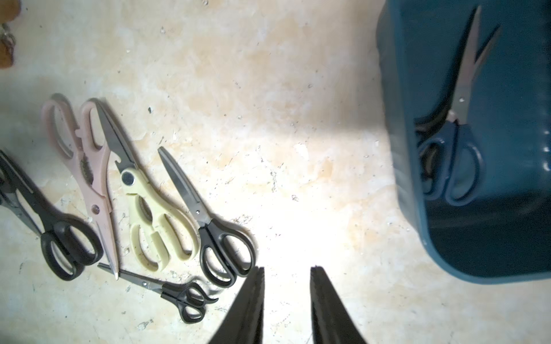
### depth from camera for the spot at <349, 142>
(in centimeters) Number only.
20.1

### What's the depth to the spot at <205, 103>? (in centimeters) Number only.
21.1

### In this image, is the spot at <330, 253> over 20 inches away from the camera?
no

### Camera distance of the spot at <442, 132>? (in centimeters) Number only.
17.6

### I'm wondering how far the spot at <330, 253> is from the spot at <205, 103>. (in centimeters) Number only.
21.0

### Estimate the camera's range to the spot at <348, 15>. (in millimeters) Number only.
185

